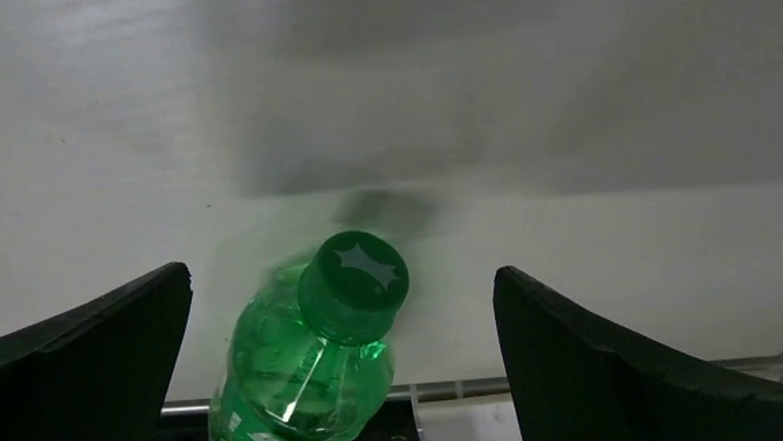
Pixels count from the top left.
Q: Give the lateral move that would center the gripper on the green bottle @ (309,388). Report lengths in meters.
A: left 0.011 meters
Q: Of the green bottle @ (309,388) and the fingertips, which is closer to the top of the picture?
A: the fingertips
